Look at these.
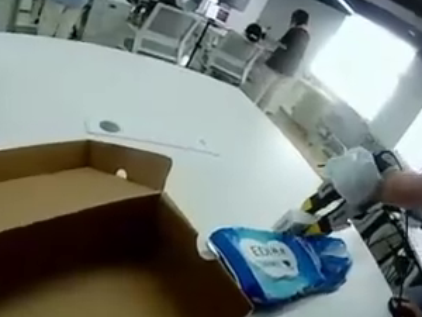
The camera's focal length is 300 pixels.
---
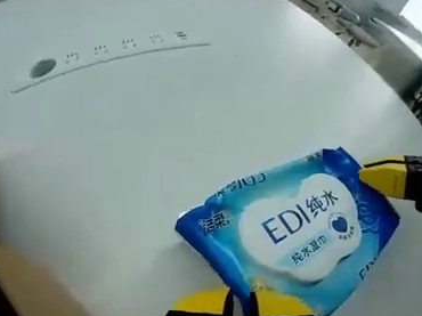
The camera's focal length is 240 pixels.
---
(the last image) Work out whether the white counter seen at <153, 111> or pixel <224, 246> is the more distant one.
The white counter seen at <153, 111>
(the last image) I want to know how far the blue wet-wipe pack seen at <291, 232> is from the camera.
0.5 ft
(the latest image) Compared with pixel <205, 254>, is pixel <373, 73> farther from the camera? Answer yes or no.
Yes
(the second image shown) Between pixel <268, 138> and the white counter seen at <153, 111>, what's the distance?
0.4 ft
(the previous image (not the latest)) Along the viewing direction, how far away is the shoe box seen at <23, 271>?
0.7 ft
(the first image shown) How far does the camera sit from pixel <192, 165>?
1.8 ft
